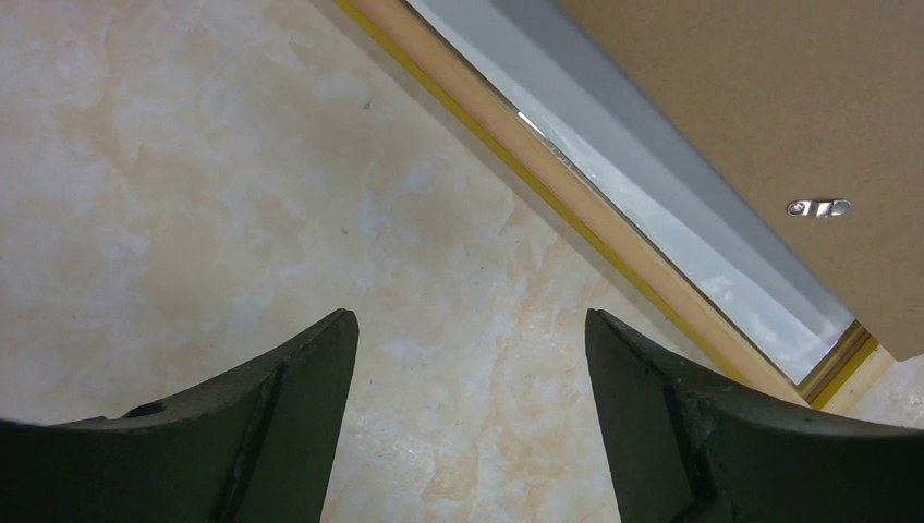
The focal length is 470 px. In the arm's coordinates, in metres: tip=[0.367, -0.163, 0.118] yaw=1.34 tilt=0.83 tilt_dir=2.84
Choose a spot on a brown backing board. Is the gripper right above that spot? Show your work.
Brown backing board: pixel (783, 81)
Where the gripper would land: (455, 290)
Gap right in the image ≈ 0.122 m
Gap up in the image ≈ 0.086 m
Image right, in the arm's axes = (cos(yaw), sin(yaw)) = (cos(1.34), sin(1.34)) = (0.229, 0.973)
Image up, in the arm's axes = (-sin(yaw), cos(yaw)) = (-0.973, 0.229)
Move = gap right × image right + gap up × image up = 0.122 × (0.229, 0.973) + 0.086 × (-0.973, 0.229) = (-0.056, 0.138) m
New position = tip + move = (0.367, -0.163) + (-0.056, 0.138) = (0.311, -0.025) m
Length of the move = √((-0.056)² + 0.138²) = 0.149 m
Lined up (within 0.02 m)? 0.149 ≥ 0.02, so no
